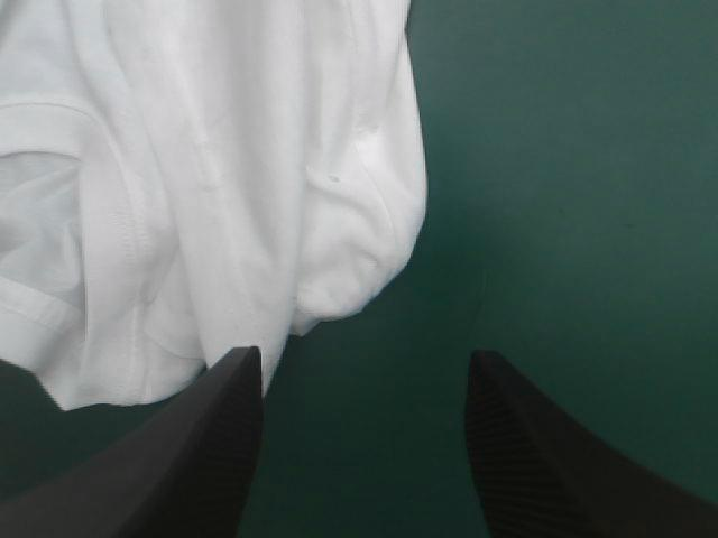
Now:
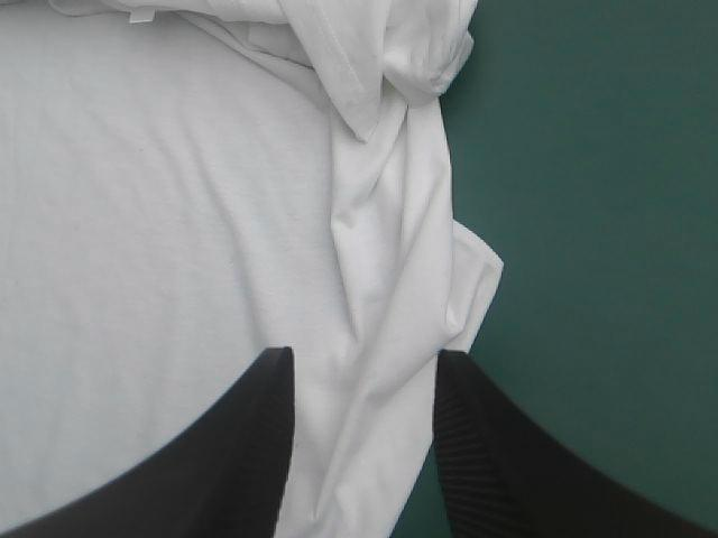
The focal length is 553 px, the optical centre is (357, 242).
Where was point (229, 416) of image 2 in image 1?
on the gripper
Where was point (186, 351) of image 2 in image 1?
out of view
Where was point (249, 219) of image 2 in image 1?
out of view
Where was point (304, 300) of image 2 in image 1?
out of view
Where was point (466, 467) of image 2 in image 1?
on the gripper
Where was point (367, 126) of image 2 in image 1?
out of view
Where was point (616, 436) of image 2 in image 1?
out of view
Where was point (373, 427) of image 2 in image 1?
out of view
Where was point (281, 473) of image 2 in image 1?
on the gripper
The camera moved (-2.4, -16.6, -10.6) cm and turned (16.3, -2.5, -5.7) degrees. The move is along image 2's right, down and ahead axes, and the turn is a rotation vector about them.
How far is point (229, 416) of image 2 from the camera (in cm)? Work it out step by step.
Match in image 1: it moves with the camera, so can't triangulate
Estimated depth ~ 8.8 cm
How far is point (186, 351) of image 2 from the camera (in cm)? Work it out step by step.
Match in image 1: out of view, so can't triangulate
Estimated depth ~ 34.8 cm
